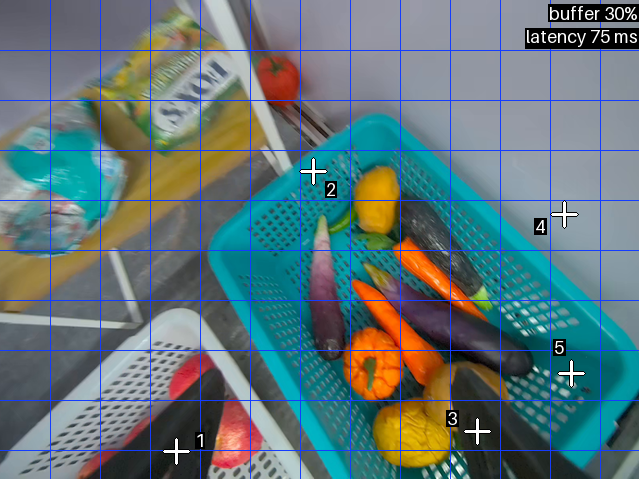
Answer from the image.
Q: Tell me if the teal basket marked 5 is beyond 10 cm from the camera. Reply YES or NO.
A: YES
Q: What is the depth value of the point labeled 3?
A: 8 cm
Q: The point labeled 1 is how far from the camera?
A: 7 cm
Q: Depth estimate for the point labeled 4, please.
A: 23 cm
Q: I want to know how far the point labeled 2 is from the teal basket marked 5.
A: 32 cm
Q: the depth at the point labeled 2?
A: 32 cm
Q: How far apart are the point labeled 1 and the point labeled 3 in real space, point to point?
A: 8 cm
